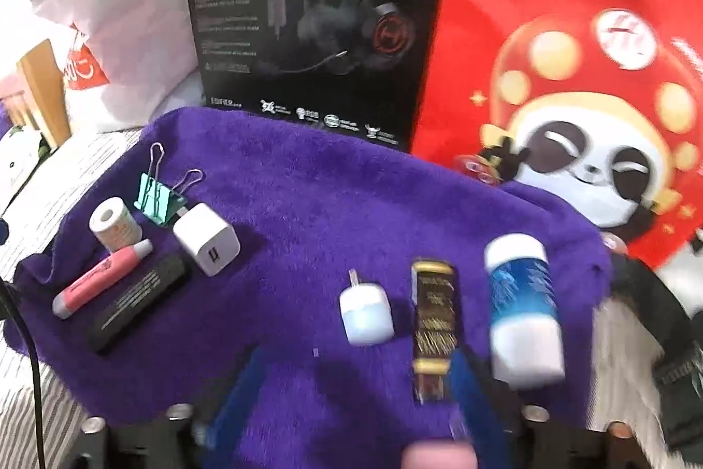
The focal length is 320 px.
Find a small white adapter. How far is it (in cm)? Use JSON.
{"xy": [366, 313], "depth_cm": 14.4}
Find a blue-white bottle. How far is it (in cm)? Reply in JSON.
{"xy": [522, 307], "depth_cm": 13.4}
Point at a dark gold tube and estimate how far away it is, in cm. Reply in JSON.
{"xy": [433, 323], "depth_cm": 15.3}
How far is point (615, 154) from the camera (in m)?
0.134
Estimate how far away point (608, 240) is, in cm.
17.8
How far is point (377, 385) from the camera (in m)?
0.144
